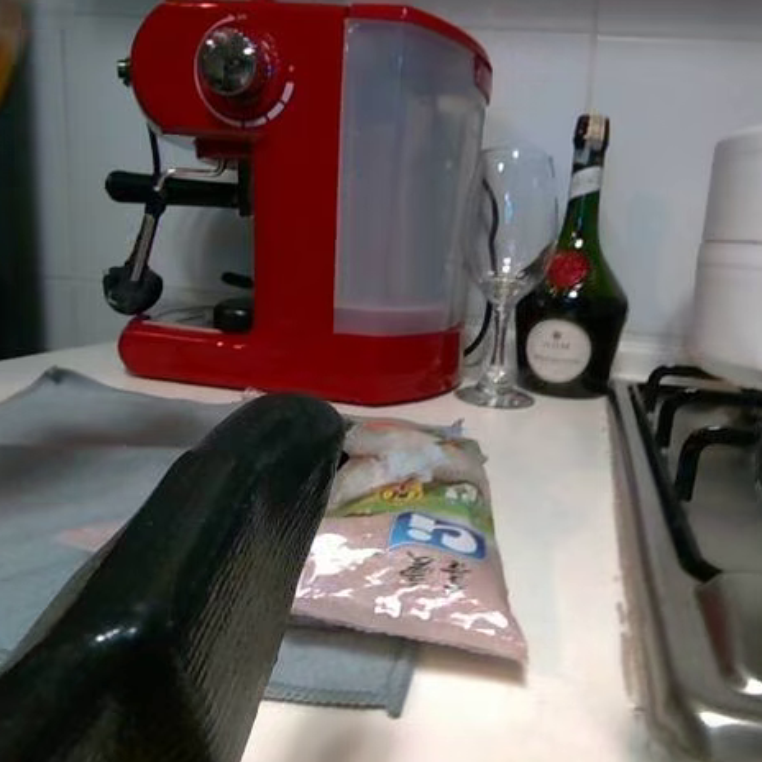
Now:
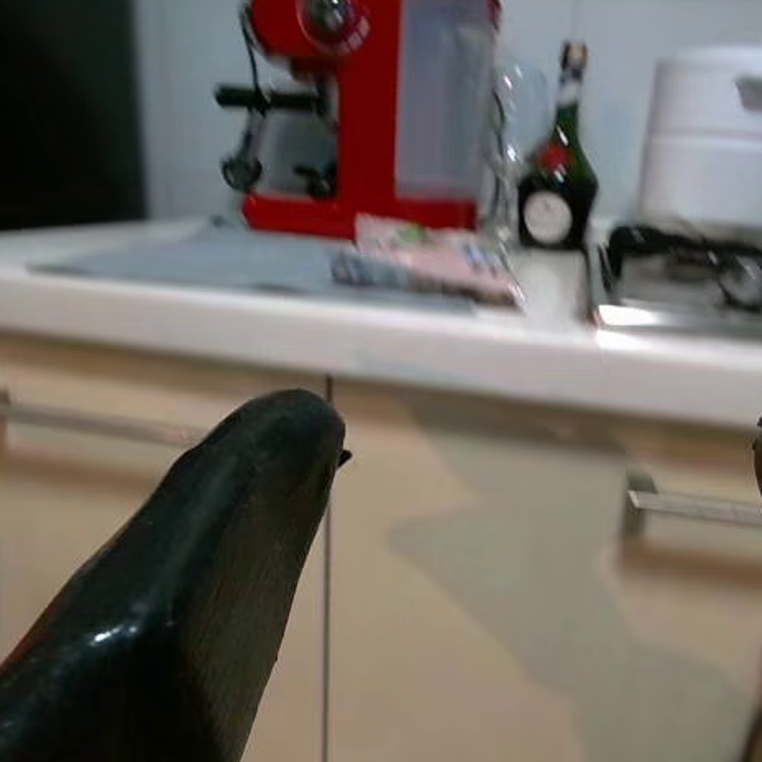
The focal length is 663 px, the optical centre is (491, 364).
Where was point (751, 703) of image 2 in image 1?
out of view
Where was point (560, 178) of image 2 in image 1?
[575, 294]
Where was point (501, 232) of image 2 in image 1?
[493, 372]
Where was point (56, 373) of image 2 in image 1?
out of view
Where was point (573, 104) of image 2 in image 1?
[592, 196]
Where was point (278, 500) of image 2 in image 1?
on the gripper
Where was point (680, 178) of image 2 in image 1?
out of view
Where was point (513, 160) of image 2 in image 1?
[509, 274]
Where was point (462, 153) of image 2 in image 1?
[436, 268]
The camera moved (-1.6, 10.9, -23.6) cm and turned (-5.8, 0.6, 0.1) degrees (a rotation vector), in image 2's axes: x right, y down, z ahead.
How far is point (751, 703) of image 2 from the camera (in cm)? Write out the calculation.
In image 1: out of view, so can't triangulate
Estimated depth: about 42.0 cm
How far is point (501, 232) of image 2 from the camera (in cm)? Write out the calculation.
In image 1: (493, 372)
Lens distortion: small
Without the rotation = (493, 372) rotated by (5.8, -0.6, -0.1) degrees = (486, 305)
Disparity in y = 305 - 232 = 73 px
Pixels from centre = 305 - 364 = -59 px
Depth = (focal length * move down - pixels from centre * move ahead) / disparity = (663 * 10.9 - (-59) * (-23.6)) / 73 = (7226.7 - 1392.4) / 73 = 5834.3 / 73 = 79.9 cm
